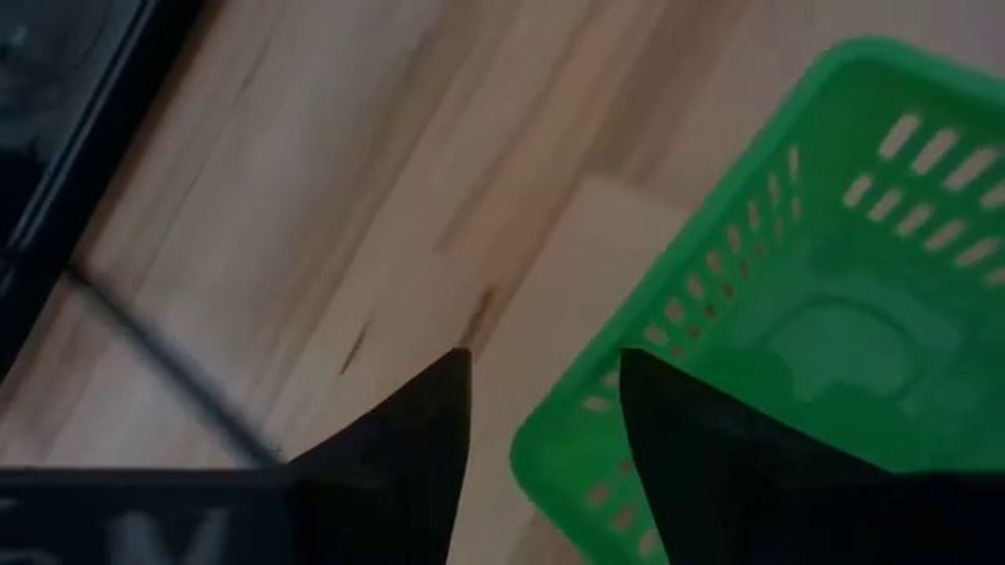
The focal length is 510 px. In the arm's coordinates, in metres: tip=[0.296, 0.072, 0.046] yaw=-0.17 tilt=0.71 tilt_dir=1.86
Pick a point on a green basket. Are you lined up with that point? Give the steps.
Green basket: pixel (818, 298)
Going straight down, the gripper lands at: (607, 395)
Offset right in the image ≈ 0.064 m
Offset up in the image ≈ 0.025 m
Image right, in the arm's axes = (cos(yaw), sin(yaw)) = (cos(-0.17), sin(-0.17)) = (0.986, -0.169)
Image up, in the arm's axes = (-sin(yaw), cos(yaw)) = (0.169, 0.986)
Move = offset right × image right + offset up × image up = 0.064 × (0.986, -0.169) + 0.025 × (0.169, 0.986) = (0.067, 0.014) m
Target = tip + move = (0.296, 0.072) + (0.067, 0.014) = (0.363, 0.086) m
Length of the move = √(0.067² + 0.014²) = 0.068 m
Lined up (within 0.02 m)? 0.068 ≥ 0.02, so no
